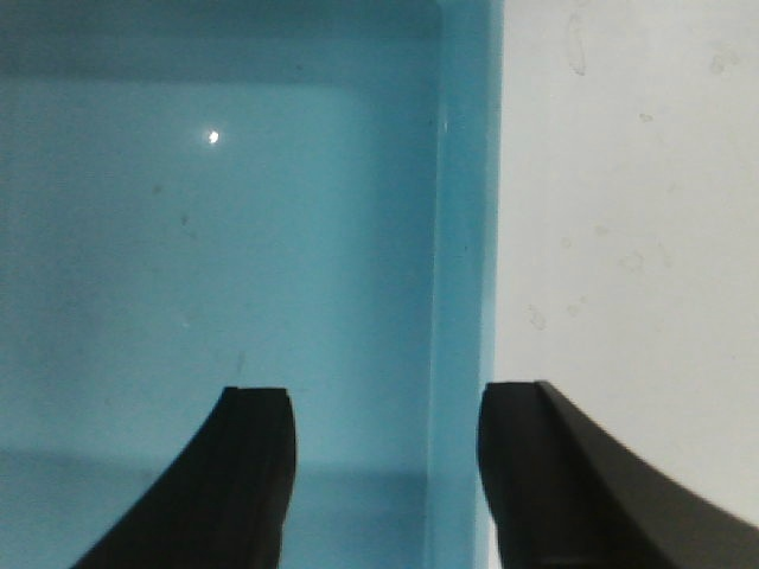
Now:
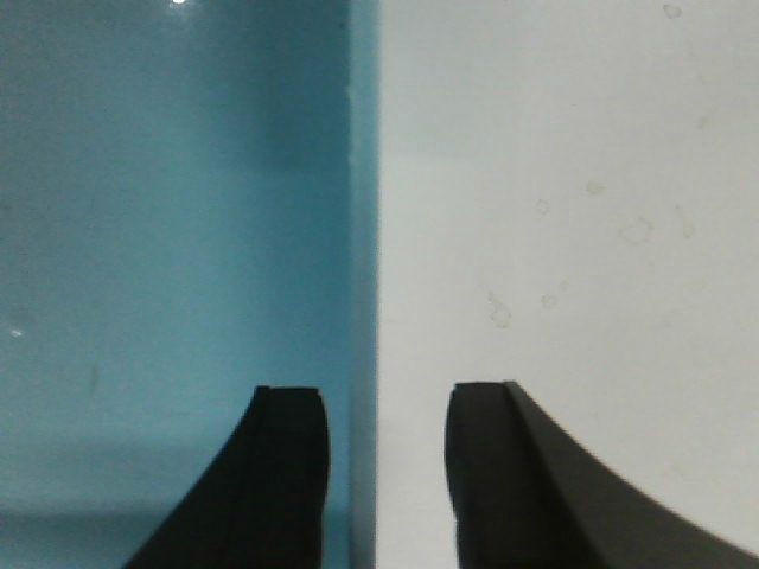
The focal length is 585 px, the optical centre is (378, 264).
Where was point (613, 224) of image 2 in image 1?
[615, 256]
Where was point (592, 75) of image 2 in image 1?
[594, 156]
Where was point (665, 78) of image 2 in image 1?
[644, 159]
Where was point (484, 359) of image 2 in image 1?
[527, 353]
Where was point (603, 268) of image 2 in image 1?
[610, 287]
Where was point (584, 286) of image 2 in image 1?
[597, 300]
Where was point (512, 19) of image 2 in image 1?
[540, 121]
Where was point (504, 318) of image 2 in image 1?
[541, 322]
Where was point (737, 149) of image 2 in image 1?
[698, 206]
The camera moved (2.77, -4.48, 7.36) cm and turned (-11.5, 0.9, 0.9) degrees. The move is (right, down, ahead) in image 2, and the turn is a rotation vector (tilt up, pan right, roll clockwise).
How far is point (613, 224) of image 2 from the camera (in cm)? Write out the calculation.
In image 1: (615, 256)
Lens distortion: small
With the camera's turn undone = (615, 256) rotated by (11.5, -0.9, -0.9) degrees = (609, 133)
Shift in y = 133 - 224 = -91 px
Pixels from centre = 133 - 264 = -131 px
Depth = (focal length * move down - pixels from centre * move ahead) / shift = (585 * (-4.48) - (-131) * 7.36) / (-91) = (-2620.8 - (-964.16)) / (-91) = -1656.64 / (-91) = 18.2 cm
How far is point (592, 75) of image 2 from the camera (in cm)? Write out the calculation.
In image 1: (594, 156)
Lens distortion: small
With the camera's turn undone = (594, 156) rotated by (11.5, -0.9, -0.9) degrees = (594, 26)
Shift in y = 26 - 75 = -49 px
Pixels from centre = 26 - 264 = -238 px
Depth = (focal length * move down - pixels from centre * move ahead) / shift = (585 * (-4.48) - (-238) * 7.36) / (-49) = (-2620.8 - (-1751.68)) / (-49) = -869.12 / (-49) = 17.7 cm
